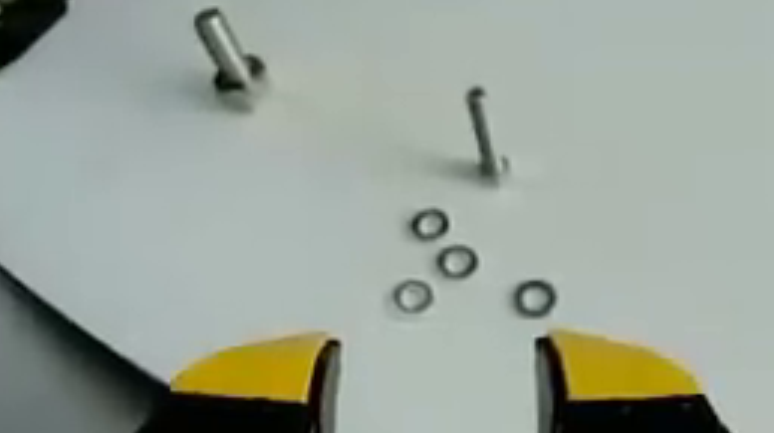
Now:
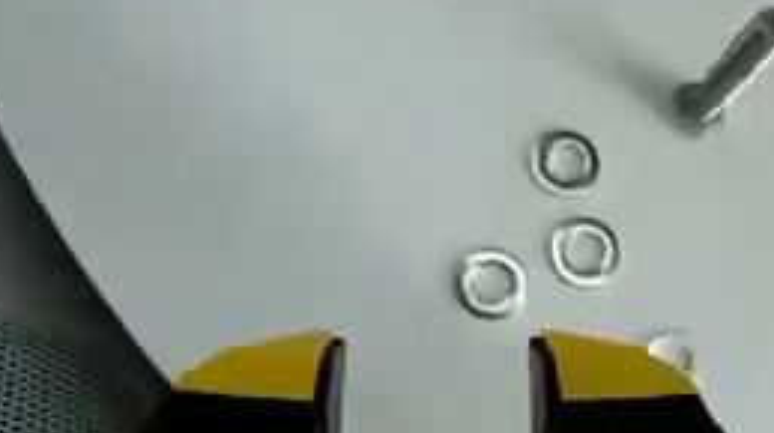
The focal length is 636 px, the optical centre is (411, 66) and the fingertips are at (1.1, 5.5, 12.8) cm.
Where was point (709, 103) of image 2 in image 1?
[494, 163]
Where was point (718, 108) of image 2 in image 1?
[500, 164]
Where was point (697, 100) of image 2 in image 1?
[487, 164]
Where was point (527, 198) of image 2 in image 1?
[414, 250]
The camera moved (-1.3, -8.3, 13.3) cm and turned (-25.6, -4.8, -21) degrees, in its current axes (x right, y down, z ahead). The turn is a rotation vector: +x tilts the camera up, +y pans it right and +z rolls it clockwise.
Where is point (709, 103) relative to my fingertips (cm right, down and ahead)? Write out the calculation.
In image 1: (494, 163)
Lens distortion: large, but it has little effect on this depth
With the camera's turn undone = (494, 163) rotated by (25.6, 4.8, 21) degrees = (563, -86)
Disparity in y = -86 − 103 = -189 px
Pixels from centre = -86 − 66 = -152 px
Depth = (focal length × move down − pixels from centre × move ahead) ÷ disparity = (636 × (-8.3) − (-152) × 13.3) ÷ (-189) = (-5278.8 − (-2021.6)) ÷ (-189) = -3257.2 ÷ (-189) = 17.2 cm
Right of the camera ≈ 8.8 cm
Down from the camera ≈ 1.1 cm
From the fingertips = (right, down, depth) − fingertips = (8.8, 1.1, 17.2) − (1.1, 5.5, 12.8) = (7.7, -4.4, 4.4) cm
Would closing now pinch that exact spot? no
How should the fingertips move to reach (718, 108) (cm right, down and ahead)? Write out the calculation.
In image 1: (500, 164)
Lens distortion: large, but it has little effect on this depth
With the camera's turn undone = (500, 164) rotated by (25.6, 4.8, 21) degrees = (568, -83)
Disparity in y = -83 − 108 = -191 px
Pixels from centre = -83 − 66 = -149 px
Depth = (focal length × move down − pixels from centre × move ahead) ÷ disparity = (636 × (-8.3) − (-149) × 13.3) ÷ (-191) = (-5278.8 − (-1981.7)) ÷ (-191) = -3297.1 ÷ (-191) = 17.3 cm
Right of the camera ≈ 9.1 cm
Down from the camera ≈ 1.3 cm
From the fingertips = (right, down, depth) − fingertips = (9.1, 1.3, 17.3) − (1.1, 5.5, 12.8) = (8.0, -4.2, 4.5) cm
Would closing now pinch that exact spot? no
